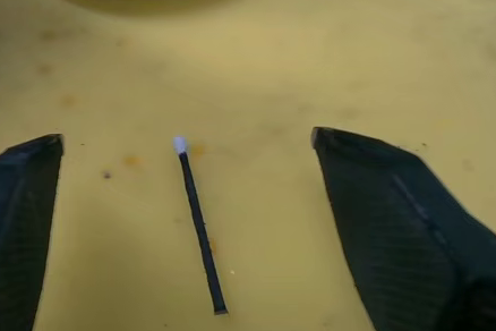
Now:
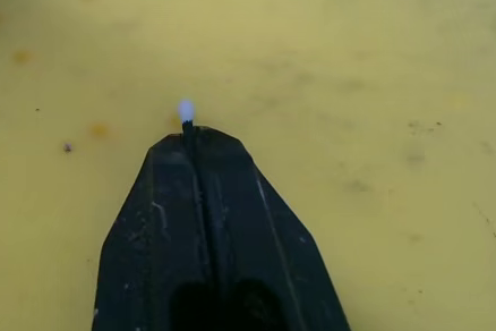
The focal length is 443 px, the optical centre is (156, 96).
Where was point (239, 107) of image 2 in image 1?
[247, 136]
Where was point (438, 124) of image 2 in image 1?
[424, 145]
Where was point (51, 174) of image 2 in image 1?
[95, 197]
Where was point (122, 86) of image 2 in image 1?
[150, 122]
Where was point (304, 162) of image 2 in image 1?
[301, 182]
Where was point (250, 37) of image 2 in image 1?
[259, 73]
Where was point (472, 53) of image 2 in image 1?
[462, 78]
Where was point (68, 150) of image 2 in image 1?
[107, 176]
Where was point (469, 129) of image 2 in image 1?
[452, 149]
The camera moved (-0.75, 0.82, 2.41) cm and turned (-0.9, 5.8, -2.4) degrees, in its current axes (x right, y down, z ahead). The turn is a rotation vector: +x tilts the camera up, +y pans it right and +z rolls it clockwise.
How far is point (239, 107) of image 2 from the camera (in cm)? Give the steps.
Match in image 1: (247, 136)
Lens distortion: small
With the camera's turn undone = (247, 136) rotated by (0.9, -5.8, 2.4) degrees = (199, 131)
Parallax in x = 199 - 239 = -40 px
Pixels from centre = 199 - 156 = 43 px
Depth = (focal length · move right - pixels from centre · move ahead) / parallax = (443 · (-0.75) - 43 · 2.41) / (-40) = (-332.25 - 103.63) / (-40) = -435.88 / (-40) = 10.9 cm
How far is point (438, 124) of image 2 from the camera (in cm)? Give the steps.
Match in image 1: (424, 145)
Lens distortion: small
With the camera's turn undone = (424, 145) rotated by (0.9, -5.8, 2.4) degrees = (364, 145)
Parallax in x = 364 - 438 = -74 px
Pixels from centre = 364 - 156 = 208 px
Depth = (focal length · move right - pixels from centre · move ahead) / parallax = (443 · (-0.75) - 208 · 2.41) / (-74) = (-332.25 - 501.28) / (-74) = -833.53 / (-74) = 11.3 cm
